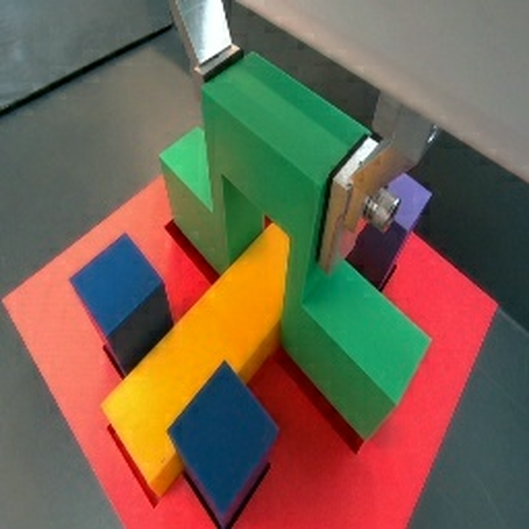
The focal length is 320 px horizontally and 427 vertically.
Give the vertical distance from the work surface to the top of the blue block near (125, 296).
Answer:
10.8 centimetres
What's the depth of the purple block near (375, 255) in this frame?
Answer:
19.3 centimetres
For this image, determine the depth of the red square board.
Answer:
16.3 centimetres
